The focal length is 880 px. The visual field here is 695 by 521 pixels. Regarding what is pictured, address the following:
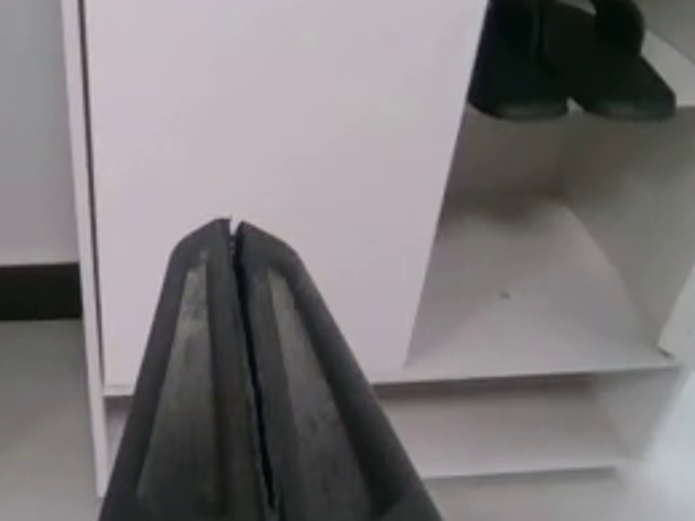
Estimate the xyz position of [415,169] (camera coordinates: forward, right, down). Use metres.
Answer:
(0.617, 0.042, -0.060)

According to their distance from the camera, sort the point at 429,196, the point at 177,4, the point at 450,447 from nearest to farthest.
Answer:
1. the point at 177,4
2. the point at 429,196
3. the point at 450,447

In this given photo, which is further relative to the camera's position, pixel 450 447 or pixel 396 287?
pixel 450 447

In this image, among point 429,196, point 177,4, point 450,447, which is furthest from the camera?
point 450,447

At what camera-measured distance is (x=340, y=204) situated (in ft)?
2.029

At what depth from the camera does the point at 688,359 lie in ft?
2.573

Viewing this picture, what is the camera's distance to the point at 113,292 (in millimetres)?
607

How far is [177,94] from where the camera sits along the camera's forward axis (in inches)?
21.11

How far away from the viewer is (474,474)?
0.814 meters

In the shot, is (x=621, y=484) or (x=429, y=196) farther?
(x=621, y=484)

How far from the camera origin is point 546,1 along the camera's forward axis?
30.07 inches

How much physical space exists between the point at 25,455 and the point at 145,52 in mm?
437

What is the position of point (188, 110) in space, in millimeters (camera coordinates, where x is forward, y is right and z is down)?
(544, -98, -92)

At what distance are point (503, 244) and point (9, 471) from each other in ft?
1.682

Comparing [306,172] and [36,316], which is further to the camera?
[36,316]

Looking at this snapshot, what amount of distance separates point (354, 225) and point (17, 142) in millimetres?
372

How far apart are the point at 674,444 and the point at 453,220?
11.38 inches

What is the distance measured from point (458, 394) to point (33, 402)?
407 mm

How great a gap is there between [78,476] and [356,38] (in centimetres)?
46.4

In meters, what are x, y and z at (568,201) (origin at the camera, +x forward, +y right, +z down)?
(0.970, 0.215, -0.059)

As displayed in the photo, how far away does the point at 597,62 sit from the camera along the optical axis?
0.713 metres

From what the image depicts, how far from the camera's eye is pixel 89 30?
1.629 ft

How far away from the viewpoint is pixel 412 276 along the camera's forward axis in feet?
2.206
